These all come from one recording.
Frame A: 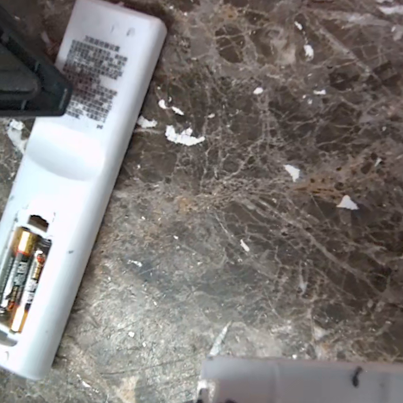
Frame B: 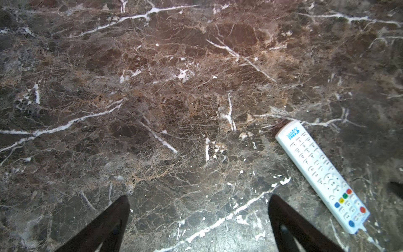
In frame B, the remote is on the right.
